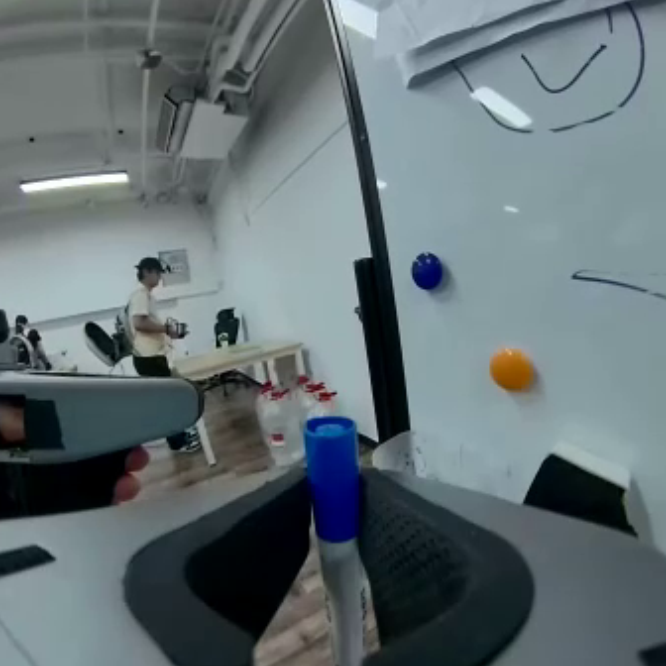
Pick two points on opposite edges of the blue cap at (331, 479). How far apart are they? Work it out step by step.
Physical size ~ 1.7 cm
Endpoints: (310, 482), (360, 476)
Size in pixels = sqrt((360 - 310)**2 + (482 - 476)**2) = 50 px
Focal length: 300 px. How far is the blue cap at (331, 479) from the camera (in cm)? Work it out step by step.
Distance from the camera = focal length * physical size / size in pixels = 300 * 1.7 / 50 = 10.2 cm
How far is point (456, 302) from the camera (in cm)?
21.8
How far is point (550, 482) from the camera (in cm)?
14.6
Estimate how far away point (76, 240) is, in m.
3.414
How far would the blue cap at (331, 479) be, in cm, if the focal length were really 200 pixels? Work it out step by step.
Distance from the camera = focal length * physical size / size in pixels = 200 * 1.7 / 50 = 6.8 cm
